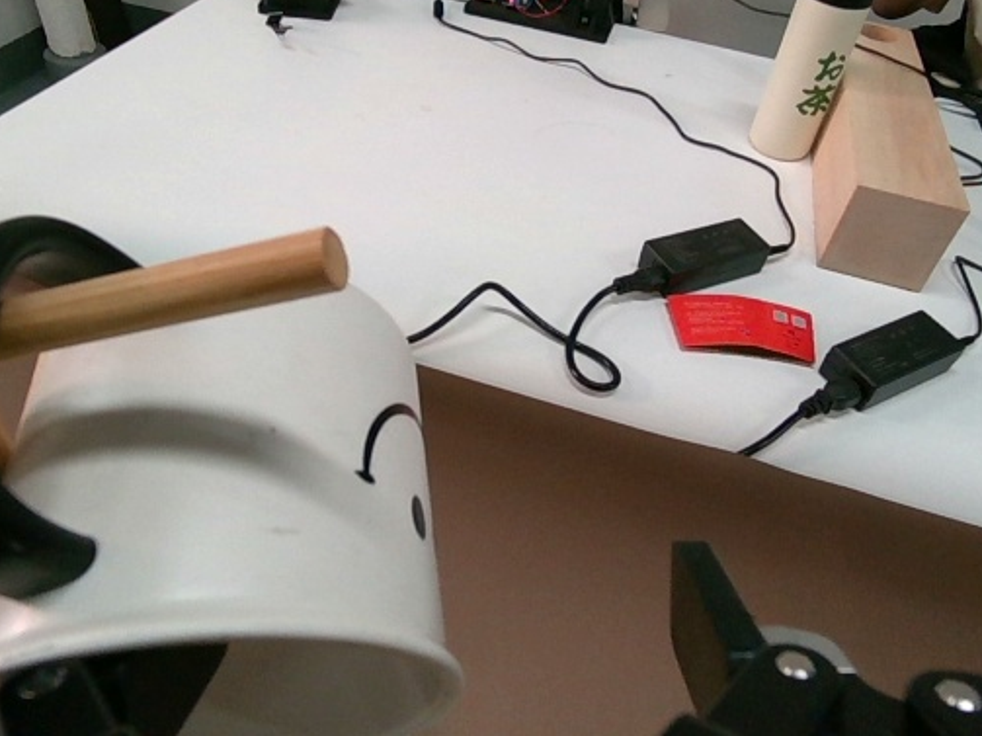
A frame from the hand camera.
Input: What's the distance from the claw tips to the wooden rack peg? In cm, please.
Output: Approximately 8.8 centimeters.
